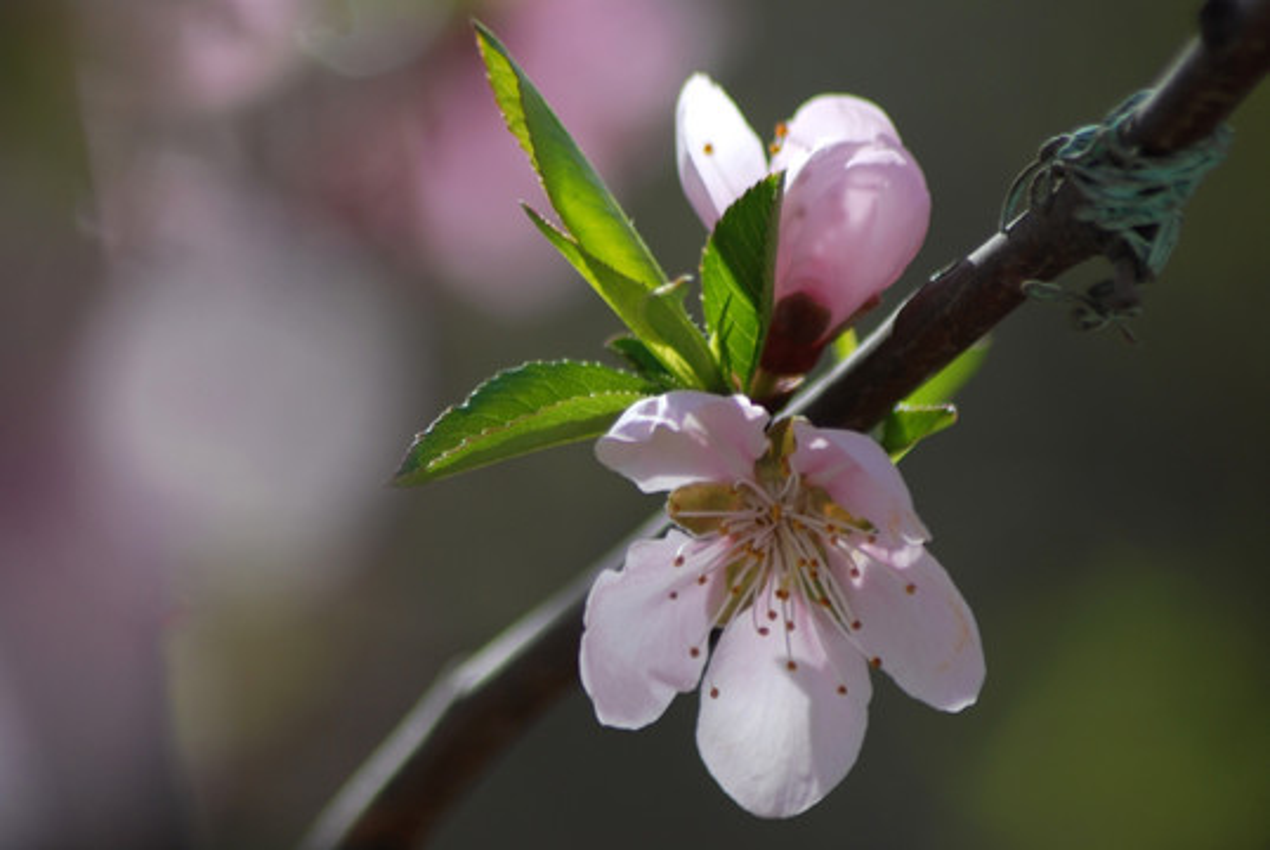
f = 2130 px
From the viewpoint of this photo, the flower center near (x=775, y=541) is 18.5 cm away.
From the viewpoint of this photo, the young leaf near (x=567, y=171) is 16.9 cm away.
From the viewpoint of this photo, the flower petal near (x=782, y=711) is 17.4 cm away.
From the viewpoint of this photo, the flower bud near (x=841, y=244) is 17.3 cm away.
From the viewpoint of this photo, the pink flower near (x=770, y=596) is 18.4 cm away.
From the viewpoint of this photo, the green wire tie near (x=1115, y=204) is 14.7 cm away.
